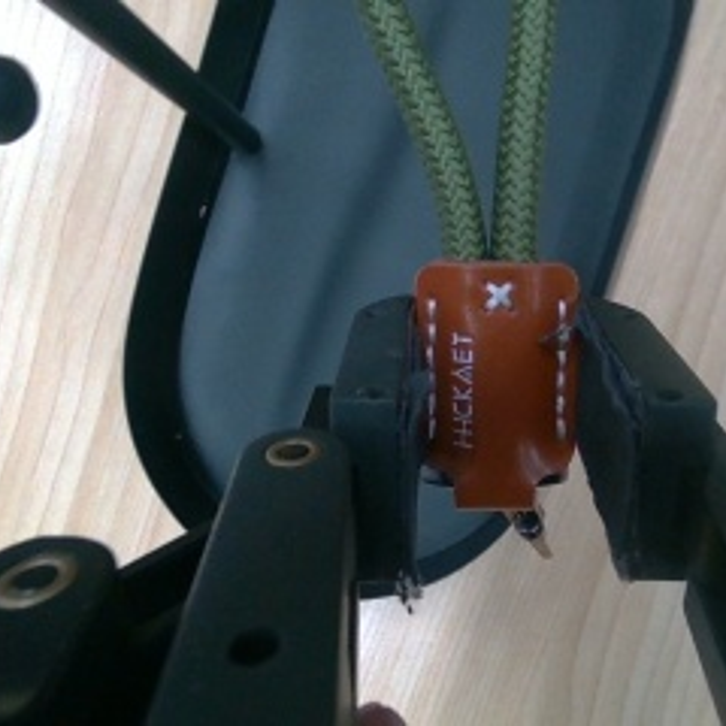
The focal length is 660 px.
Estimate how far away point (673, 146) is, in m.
0.239
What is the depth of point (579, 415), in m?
0.103
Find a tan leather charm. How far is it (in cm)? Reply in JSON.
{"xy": [494, 310], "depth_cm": 10.0}
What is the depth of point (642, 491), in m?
0.081
